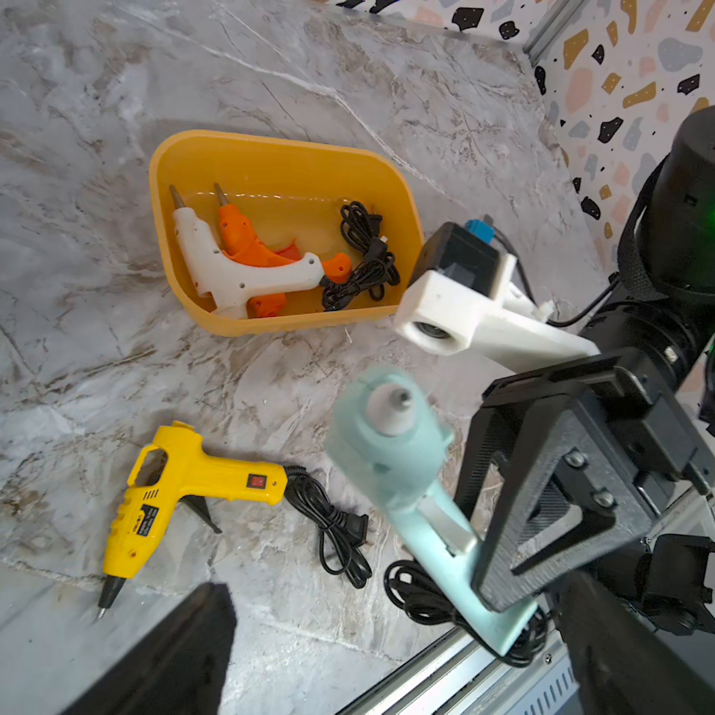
The lateral move that lines the hand up with the yellow glue gun @ (196, 475) is 159 mm to the left.
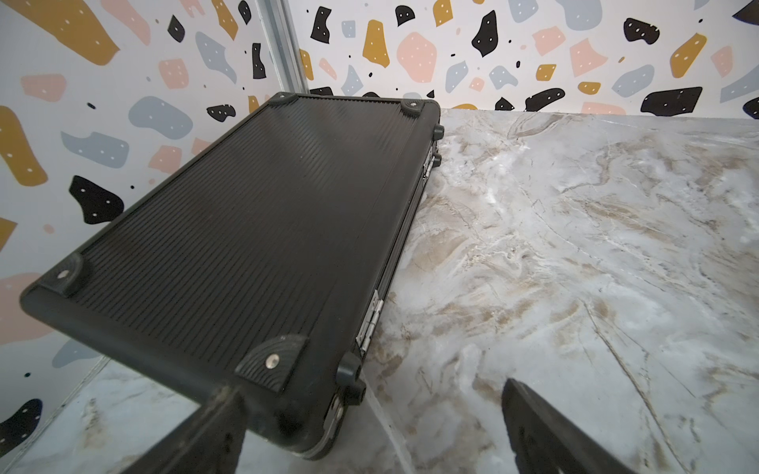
The lateral move that lines the hand up with the black case @ (230, 285) is 83 mm to the left.
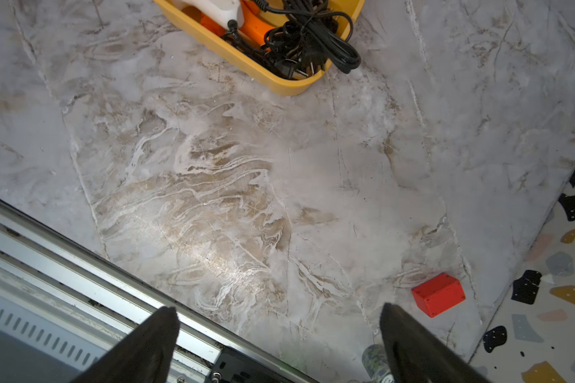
The lateral move that lines the hand up with the red block @ (439, 294) is 218 mm to the right.
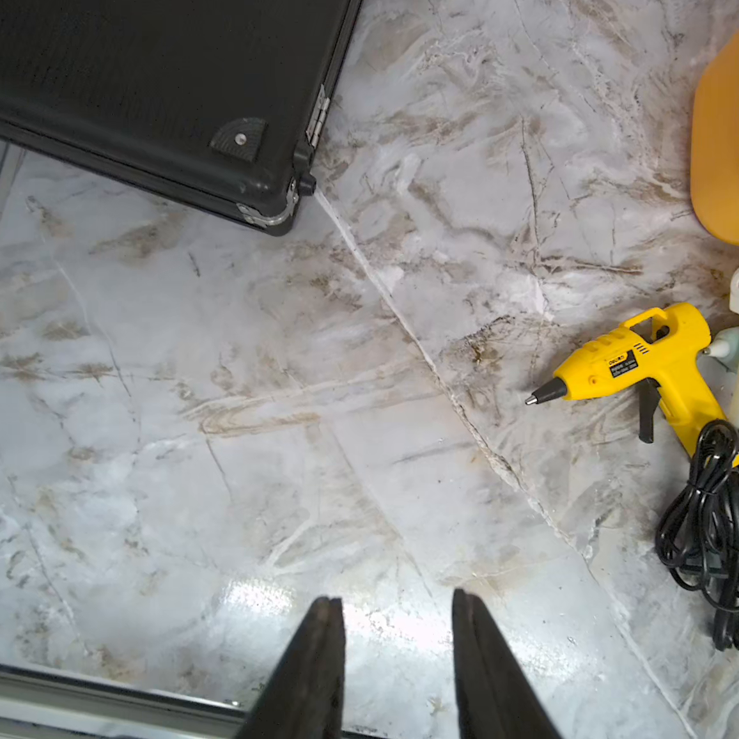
The lateral move that lines the hand up with the black case @ (162, 79) is 131 mm to the left.
